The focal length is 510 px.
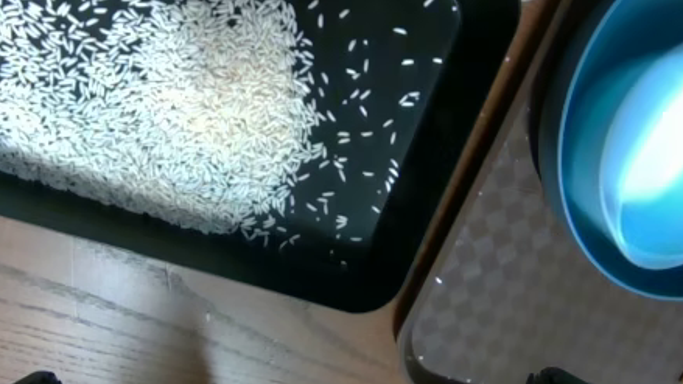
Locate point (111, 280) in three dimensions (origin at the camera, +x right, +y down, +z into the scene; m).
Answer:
(-0.130, 0.050, 0.273)

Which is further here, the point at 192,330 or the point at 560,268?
the point at 560,268

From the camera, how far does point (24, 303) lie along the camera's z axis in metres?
0.26

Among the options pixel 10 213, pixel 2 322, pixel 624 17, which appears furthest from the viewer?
pixel 624 17

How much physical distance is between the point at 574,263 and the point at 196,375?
25.6 centimetres

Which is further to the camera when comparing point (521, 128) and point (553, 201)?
point (521, 128)

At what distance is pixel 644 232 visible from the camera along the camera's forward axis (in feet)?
1.01

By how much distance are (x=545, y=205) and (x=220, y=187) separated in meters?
0.20

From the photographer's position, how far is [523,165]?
0.32 m

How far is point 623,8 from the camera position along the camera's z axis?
285 millimetres

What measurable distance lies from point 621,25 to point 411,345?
8.67 inches

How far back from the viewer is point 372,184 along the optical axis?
29.6cm

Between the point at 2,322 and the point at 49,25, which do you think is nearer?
the point at 49,25

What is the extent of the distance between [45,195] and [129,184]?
42mm

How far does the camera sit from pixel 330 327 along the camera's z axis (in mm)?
315

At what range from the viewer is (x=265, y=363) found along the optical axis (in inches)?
12.18

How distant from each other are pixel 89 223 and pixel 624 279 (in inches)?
11.70

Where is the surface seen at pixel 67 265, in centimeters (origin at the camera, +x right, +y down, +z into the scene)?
(-15.2, 4.0, 26.4)

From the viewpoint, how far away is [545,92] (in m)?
0.31

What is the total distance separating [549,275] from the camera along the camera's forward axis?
0.34 m

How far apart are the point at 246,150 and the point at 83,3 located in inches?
4.17

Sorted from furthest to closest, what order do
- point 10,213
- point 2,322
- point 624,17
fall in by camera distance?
1. point 624,17
2. point 2,322
3. point 10,213

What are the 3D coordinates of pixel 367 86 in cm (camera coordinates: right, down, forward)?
(1.4, -5.7, 28.2)
